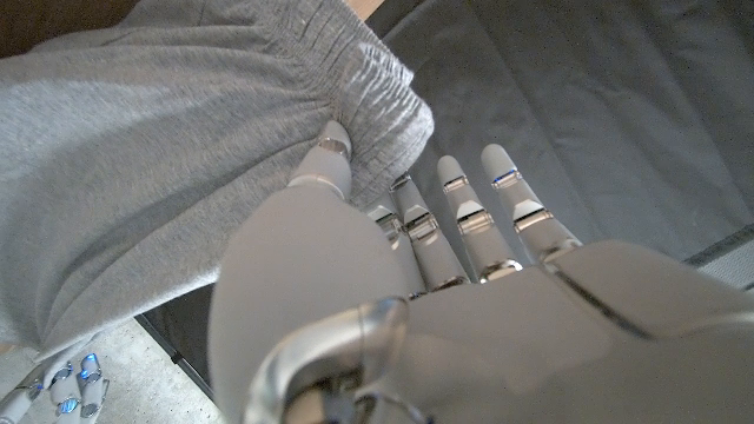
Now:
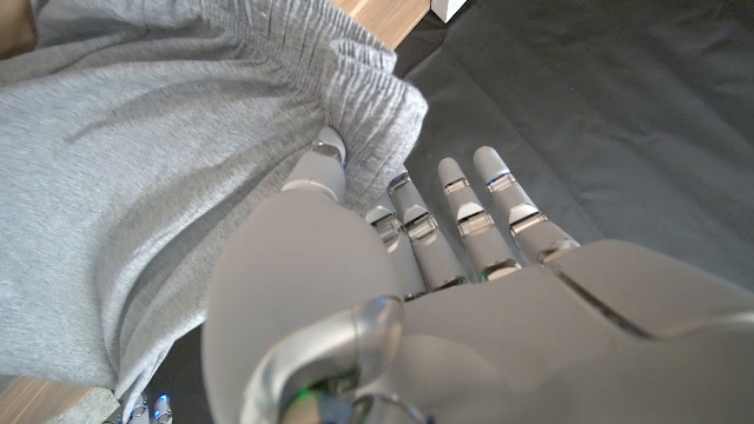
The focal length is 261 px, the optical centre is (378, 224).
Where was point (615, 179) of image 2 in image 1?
[585, 128]
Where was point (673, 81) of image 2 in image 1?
[647, 41]
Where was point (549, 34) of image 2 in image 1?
out of view
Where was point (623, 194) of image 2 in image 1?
[589, 141]
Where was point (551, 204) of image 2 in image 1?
[531, 146]
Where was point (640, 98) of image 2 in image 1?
[618, 54]
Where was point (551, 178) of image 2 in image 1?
[535, 123]
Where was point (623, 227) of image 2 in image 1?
[584, 170]
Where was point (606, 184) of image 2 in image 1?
[577, 131]
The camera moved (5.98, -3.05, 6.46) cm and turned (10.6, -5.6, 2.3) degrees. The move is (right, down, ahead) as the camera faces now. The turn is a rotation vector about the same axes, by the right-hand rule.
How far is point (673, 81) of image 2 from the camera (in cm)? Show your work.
Match in image 1: (647, 41)
Lens distortion: small, but non-square pixels can throw off triangulation
Estimated depth ≈ 45.1 cm
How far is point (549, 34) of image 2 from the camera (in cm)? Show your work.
Match in image 1: out of view, so can't triangulate
Estimated depth ≈ 49.3 cm
